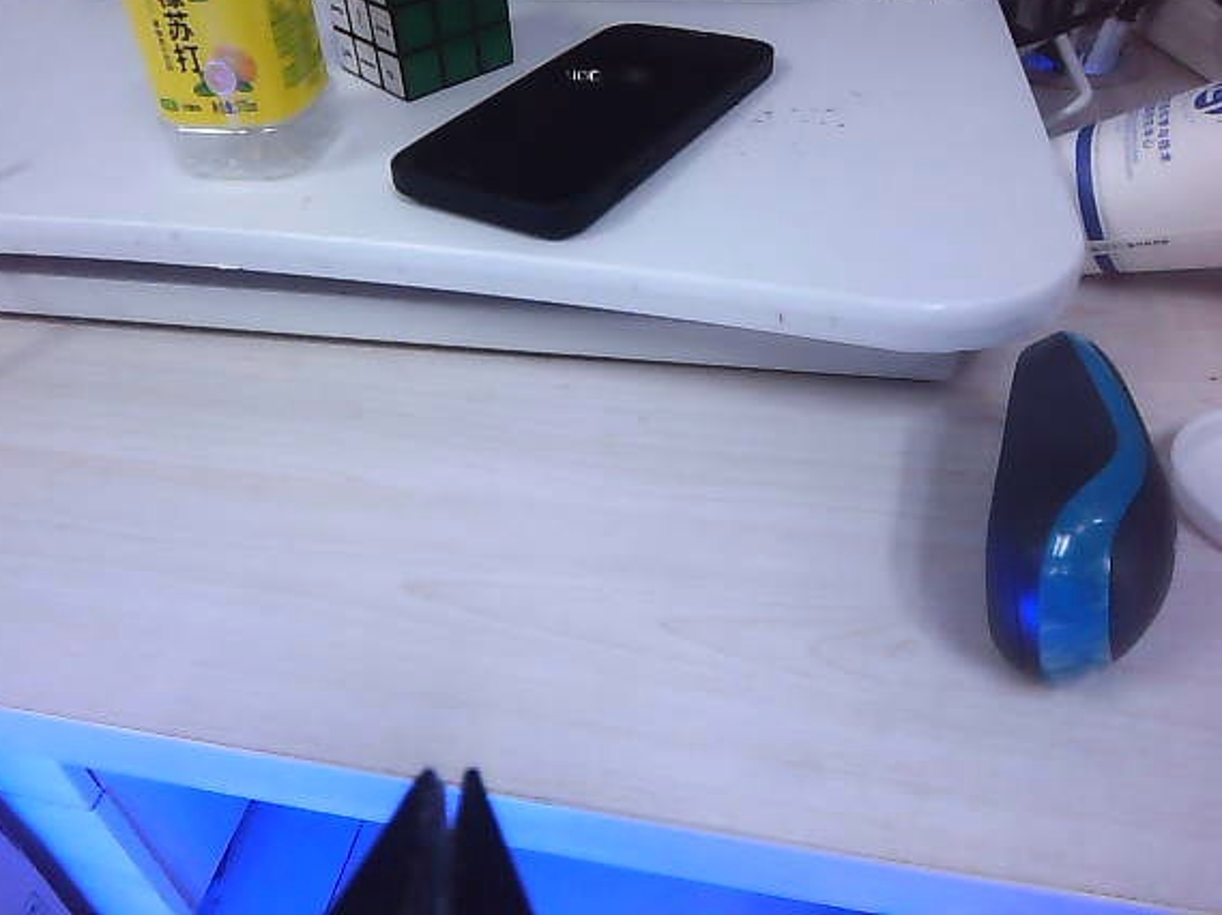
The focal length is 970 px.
**What would the blue mouse measure tip to tip?**
I'd guess 0.083 meters.

**Where along the depth axis is the blue mouse, counting from the camera?**
Around 0.219 meters.

